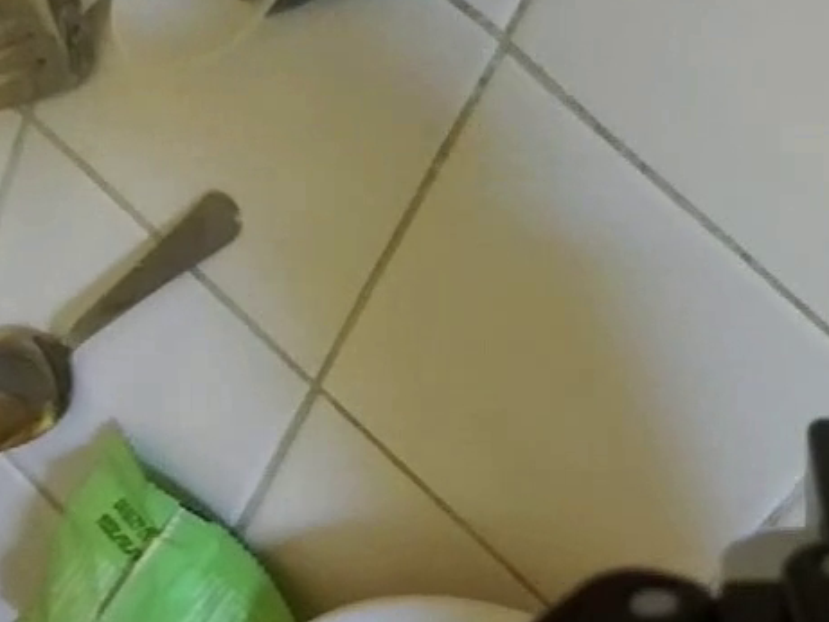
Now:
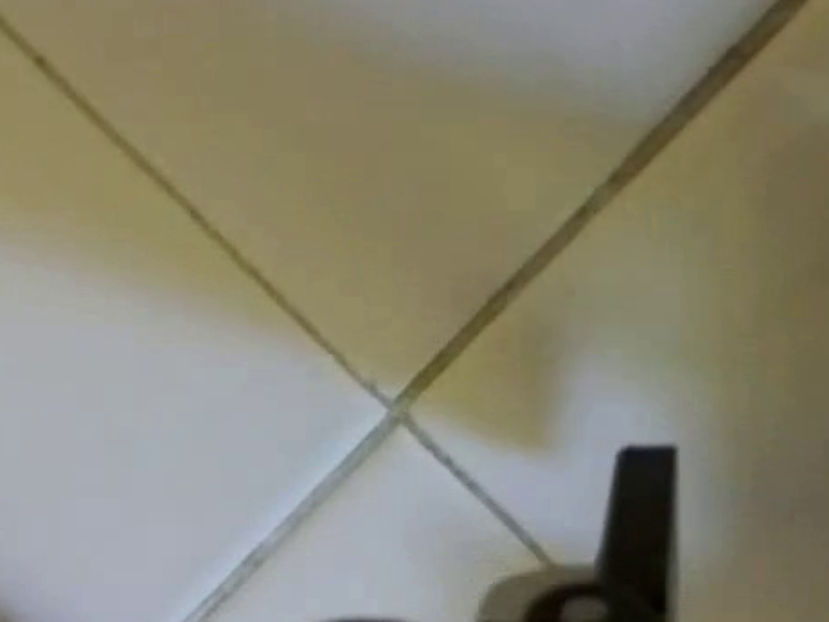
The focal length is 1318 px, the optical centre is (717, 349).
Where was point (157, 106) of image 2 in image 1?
[722, 186]
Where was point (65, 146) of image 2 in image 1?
[653, 223]
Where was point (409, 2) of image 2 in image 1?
out of view
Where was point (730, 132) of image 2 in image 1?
out of view
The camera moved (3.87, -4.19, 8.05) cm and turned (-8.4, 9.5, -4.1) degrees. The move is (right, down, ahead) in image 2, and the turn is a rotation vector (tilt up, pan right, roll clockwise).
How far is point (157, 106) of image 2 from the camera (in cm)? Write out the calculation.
Match in image 1: (722, 186)
Lens distortion: small
Corrected for the turn = (722, 186) rotated by (8.4, -9.5, 4.1) degrees = (518, -26)
Disparity in x = 518 − 157 = 361 px
Pixels from centre = 518 − 717 = -199 px
Depth = (focal length × move right − pixels from centre × move ahead) ÷ disparity = (1318 × 3.87 − (-199) × 8.05) ÷ 361 = (5100.66 − (-1601.95)) ÷ 361 = 6702.61 ÷ 361 = 18.6 cm
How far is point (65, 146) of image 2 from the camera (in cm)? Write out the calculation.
Match in image 1: (653, 223)
Lens distortion: small
Corrected for the turn = (653, 223) rotated by (8.4, -9.5, 4.1) degrees = (442, 6)
Disparity in x = 442 − 65 = 377 px
Pixels from centre = 442 − 717 = -275 px
Depth = (focal length × move right − pixels from centre × move ahead) ÷ disparity = (1318 × 3.87 − (-275) × 8.05) ÷ 377 = (5100.66 − (-2213.75)) ÷ 377 = 7314.41 ÷ 377 = 19.4 cm
